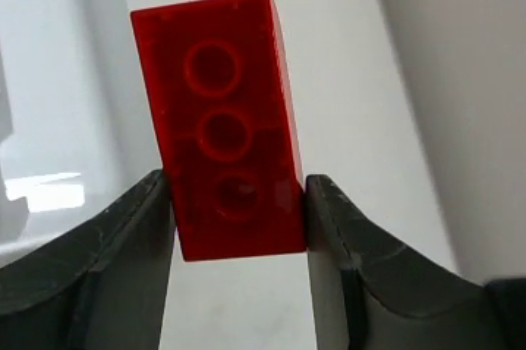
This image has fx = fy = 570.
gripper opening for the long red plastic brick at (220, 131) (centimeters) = 3.2
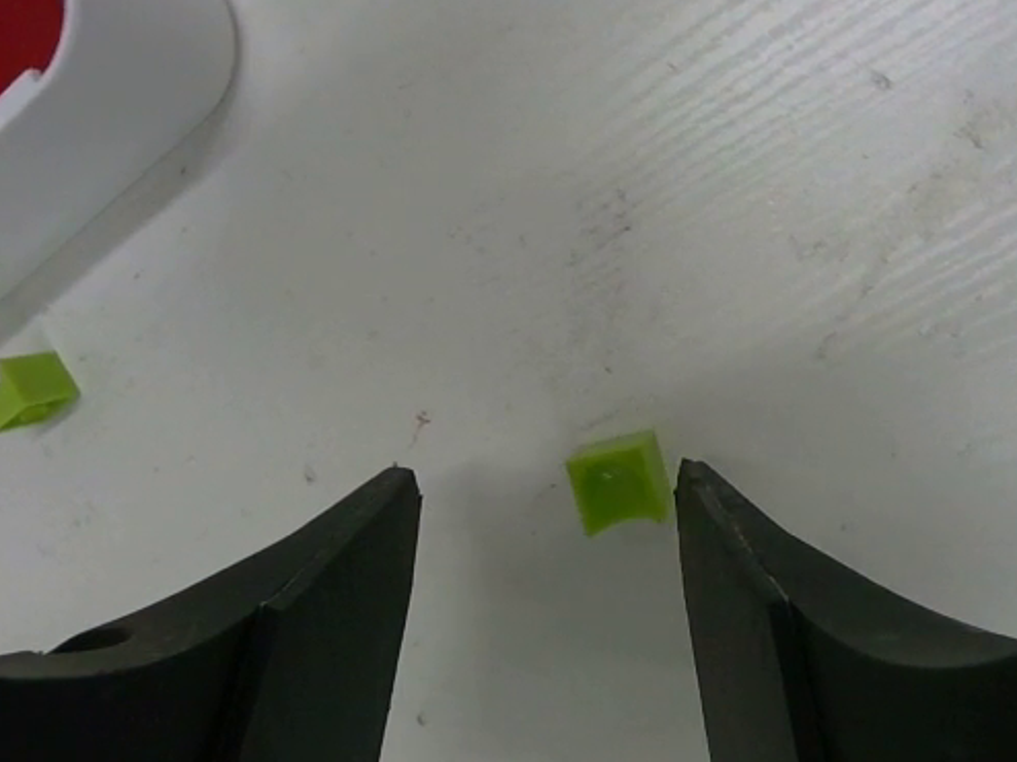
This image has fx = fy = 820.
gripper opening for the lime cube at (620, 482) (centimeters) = 2.0
